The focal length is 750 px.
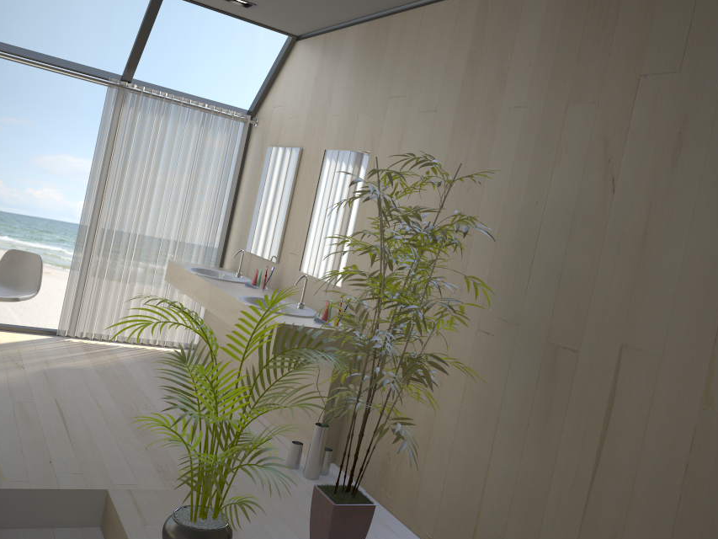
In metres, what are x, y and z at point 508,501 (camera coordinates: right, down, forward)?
(0.62, 0.95, 3.11)

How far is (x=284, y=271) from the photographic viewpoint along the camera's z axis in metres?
5.42

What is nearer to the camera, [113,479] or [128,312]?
[113,479]

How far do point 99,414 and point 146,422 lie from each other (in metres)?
0.27

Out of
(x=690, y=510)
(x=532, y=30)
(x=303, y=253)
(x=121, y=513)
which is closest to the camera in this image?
(x=690, y=510)

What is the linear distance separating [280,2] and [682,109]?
125 inches

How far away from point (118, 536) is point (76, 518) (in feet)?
1.12

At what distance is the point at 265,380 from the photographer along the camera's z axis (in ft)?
16.7

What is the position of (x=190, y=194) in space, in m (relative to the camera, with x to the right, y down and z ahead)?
(-1.42, -0.64, 6.30)

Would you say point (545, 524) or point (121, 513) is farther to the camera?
point (121, 513)

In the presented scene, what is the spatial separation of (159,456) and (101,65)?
1319 cm

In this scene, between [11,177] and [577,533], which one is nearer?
[577,533]

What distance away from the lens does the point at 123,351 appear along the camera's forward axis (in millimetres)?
5998

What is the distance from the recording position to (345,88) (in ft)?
16.5

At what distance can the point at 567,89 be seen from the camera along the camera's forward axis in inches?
124

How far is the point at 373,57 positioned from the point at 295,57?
135cm

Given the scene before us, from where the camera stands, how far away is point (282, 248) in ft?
18.1

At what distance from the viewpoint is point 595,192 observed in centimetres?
294

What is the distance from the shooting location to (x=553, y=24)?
130 inches

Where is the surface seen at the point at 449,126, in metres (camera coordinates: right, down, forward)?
(0.47, -0.75, 3.89)

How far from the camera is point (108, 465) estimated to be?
3.66m

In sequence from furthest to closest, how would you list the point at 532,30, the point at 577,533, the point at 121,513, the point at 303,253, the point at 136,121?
the point at 136,121, the point at 303,253, the point at 532,30, the point at 121,513, the point at 577,533

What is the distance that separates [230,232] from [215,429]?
381 cm
